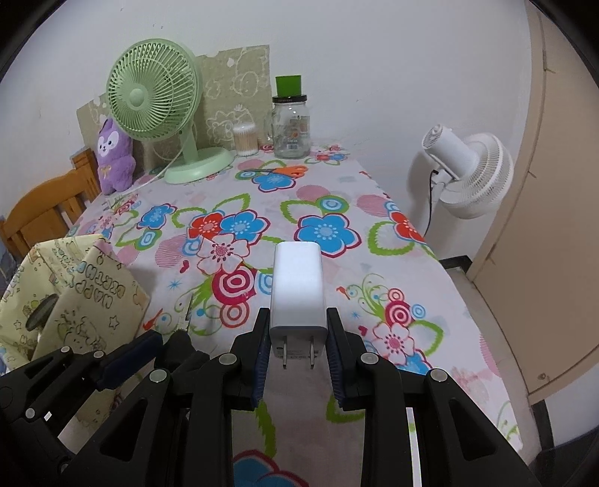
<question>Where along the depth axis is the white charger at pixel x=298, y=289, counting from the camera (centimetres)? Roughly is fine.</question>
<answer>11 cm.</answer>
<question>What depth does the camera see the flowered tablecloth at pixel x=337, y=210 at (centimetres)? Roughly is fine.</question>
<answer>32 cm.</answer>
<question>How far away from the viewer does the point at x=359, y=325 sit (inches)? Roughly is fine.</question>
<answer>8 in.</answer>
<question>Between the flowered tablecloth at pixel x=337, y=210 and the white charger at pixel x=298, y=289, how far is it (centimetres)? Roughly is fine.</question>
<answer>23 cm.</answer>
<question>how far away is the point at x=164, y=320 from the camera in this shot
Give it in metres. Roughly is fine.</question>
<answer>0.20 m.</answer>
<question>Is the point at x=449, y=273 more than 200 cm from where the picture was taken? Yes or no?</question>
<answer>No.</answer>
